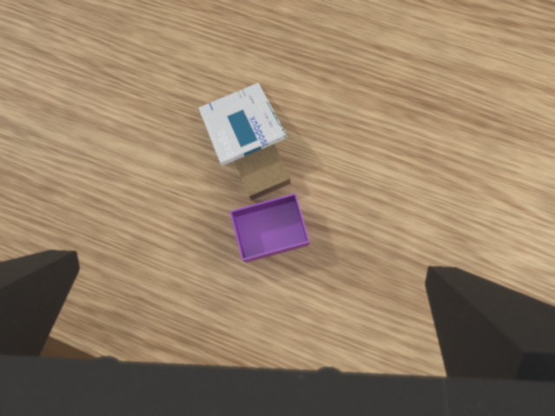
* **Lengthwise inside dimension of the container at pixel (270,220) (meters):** 0.065
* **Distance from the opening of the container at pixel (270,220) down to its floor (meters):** 0.026
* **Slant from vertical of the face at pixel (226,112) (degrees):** 68
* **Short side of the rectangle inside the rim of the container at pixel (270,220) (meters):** 0.047
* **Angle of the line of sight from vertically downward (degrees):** 12
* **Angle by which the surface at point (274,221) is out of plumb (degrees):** 90
